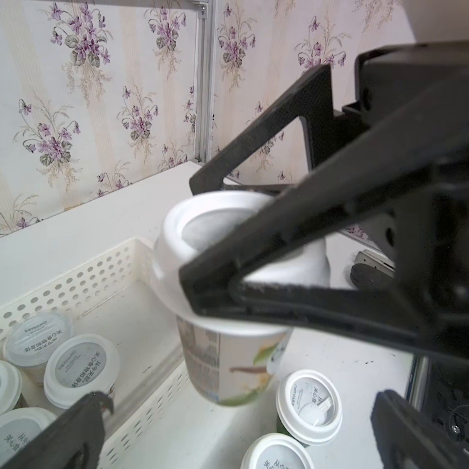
- Is the gripper's horizontal pixel coordinate smaller or larger than the yogurt cup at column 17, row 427's, when x is measured from the right edge of the camera image? Format: JSON
- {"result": "smaller"}
- In a per-half count of items, which half's total, left or right, does the yogurt cup add to? Format: JSON
- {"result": "left"}
- If the right half of the photo were blacked out, could you still see the part of the white perforated plastic basket at column 100, row 293? Format: JSON
- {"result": "yes"}
